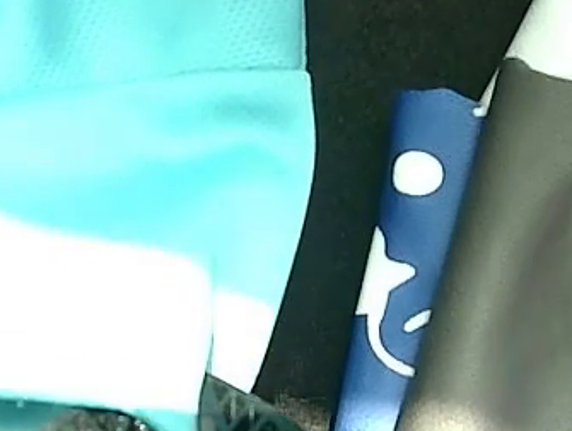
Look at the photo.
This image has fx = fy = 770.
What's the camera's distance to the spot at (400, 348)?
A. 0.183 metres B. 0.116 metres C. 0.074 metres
A
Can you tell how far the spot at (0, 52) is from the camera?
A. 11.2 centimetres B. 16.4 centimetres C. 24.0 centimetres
B
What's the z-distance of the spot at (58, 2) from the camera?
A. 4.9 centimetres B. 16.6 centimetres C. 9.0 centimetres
B
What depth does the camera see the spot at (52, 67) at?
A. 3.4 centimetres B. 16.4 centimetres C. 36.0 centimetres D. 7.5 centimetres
B
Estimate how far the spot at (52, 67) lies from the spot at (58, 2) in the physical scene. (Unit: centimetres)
1.4 centimetres
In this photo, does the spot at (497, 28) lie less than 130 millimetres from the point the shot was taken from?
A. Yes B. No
B
